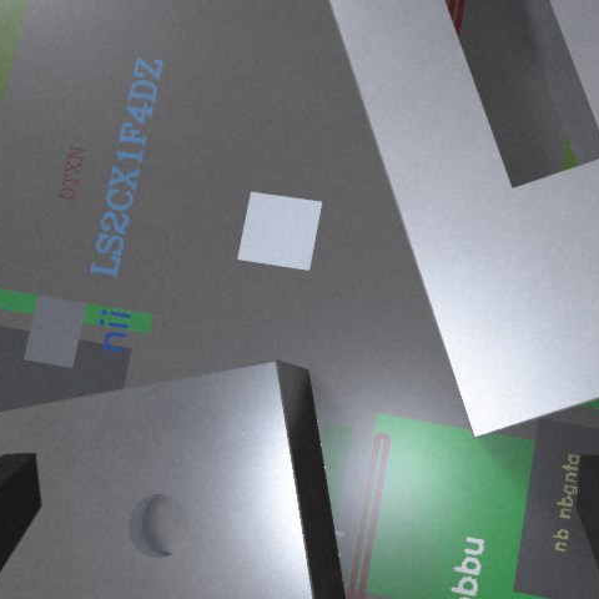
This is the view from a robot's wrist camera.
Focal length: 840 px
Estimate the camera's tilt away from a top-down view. about 15°
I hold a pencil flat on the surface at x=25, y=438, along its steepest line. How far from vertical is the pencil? about 90°
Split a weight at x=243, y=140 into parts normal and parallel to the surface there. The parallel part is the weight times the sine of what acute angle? about 0°
